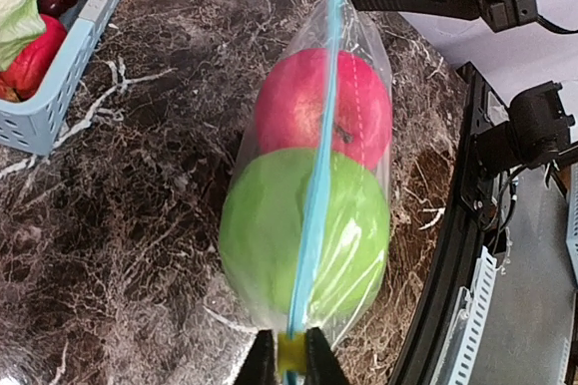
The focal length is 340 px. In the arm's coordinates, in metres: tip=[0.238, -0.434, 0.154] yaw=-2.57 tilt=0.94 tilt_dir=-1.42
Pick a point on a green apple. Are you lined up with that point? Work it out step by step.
Green apple: at (263, 216)
Where the gripper would land, going straight down: (290, 342)
Offset right in the image ≈ -0.002 m
Offset up in the image ≈ 0.043 m
Image right, in the arm's axes = (cos(yaw), sin(yaw)) = (cos(-2.57), sin(-2.57)) = (-0.841, -0.541)
Image up, in the arm's axes = (-sin(yaw), cos(yaw)) = (0.541, -0.841)
Move = offset right × image right + offset up × image up = -0.002 × (-0.841, -0.541) + 0.043 × (0.541, -0.841) = (0.025, -0.035) m
Target = tip + move = (0.238, -0.434) + (0.025, -0.035) = (0.263, -0.469) m
Length of the move = √(0.025² + (-0.035)²) = 0.043 m
Lined up (within 0.02 m)? 0.043 ≥ 0.02, so no
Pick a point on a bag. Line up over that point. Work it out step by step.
Bag: at (304, 229)
Where the gripper would land, going straight down: (290, 342)
Offset right in the image ≈ 0.003 m
Offset up in the image ≈ 0.034 m
Image right, in the arm's axes = (cos(yaw), sin(yaw)) = (cos(-2.57), sin(-2.57)) = (-0.841, -0.541)
Image up, in the arm's axes = (-sin(yaw), cos(yaw)) = (0.541, -0.841)
Move = offset right × image right + offset up × image up = 0.003 × (-0.841, -0.541) + 0.034 × (0.541, -0.841) = (0.016, -0.030) m
Target = tip + move = (0.238, -0.434) + (0.016, -0.030) = (0.254, -0.464) m
Length of the move = √(0.016² + (-0.030)²) = 0.034 m
Lined up already (within 0.02 m)? 0.034 ≥ 0.02, so no
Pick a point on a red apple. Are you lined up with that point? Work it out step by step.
Red apple: at (289, 107)
Where the gripper would land, going straight down: (290, 342)
Offset right in the image ≈ 0.015 m
Offset up in the image ≈ 0.096 m
Image right, in the arm's axes = (cos(yaw), sin(yaw)) = (cos(-2.57), sin(-2.57)) = (-0.841, -0.541)
Image up, in the arm's axes = (-sin(yaw), cos(yaw)) = (0.541, -0.841)
Move = offset right × image right + offset up × image up = 0.015 × (-0.841, -0.541) + 0.096 × (0.541, -0.841) = (0.039, -0.089) m
Target = tip + move = (0.238, -0.434) + (0.039, -0.089) = (0.277, -0.523) m
Length of the move = √(0.039² + (-0.089)²) = 0.097 m
Lined up (within 0.02 m)? 0.097 ≥ 0.02, so no
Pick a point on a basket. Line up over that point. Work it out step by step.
Basket: at (27, 125)
Where the gripper would land, going straight down: (290, 342)
Offset right in the image ≈ -0.110 m
Offset up in the image ≈ 0.090 m
Image right, in the arm's axes = (cos(yaw), sin(yaw)) = (cos(-2.57), sin(-2.57)) = (-0.841, -0.541)
Image up, in the arm's axes = (-sin(yaw), cos(yaw)) = (0.541, -0.841)
Move = offset right × image right + offset up × image up = -0.110 × (-0.841, -0.541) + 0.090 × (0.541, -0.841) = (0.141, -0.016) m
Target = tip + move = (0.238, -0.434) + (0.141, -0.016) = (0.379, -0.450) m
Length of the move = √(0.141² + (-0.016)²) = 0.142 m
Lined up already (within 0.02 m)? 0.142 ≥ 0.02, so no
